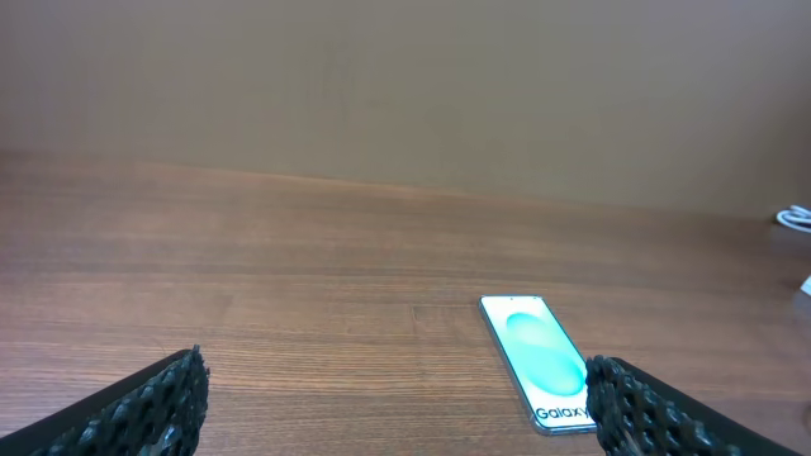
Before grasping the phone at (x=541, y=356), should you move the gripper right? Yep
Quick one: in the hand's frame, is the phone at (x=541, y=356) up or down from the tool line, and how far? 17.7 cm down
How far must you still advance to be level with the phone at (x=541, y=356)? Roughly 19.3 cm
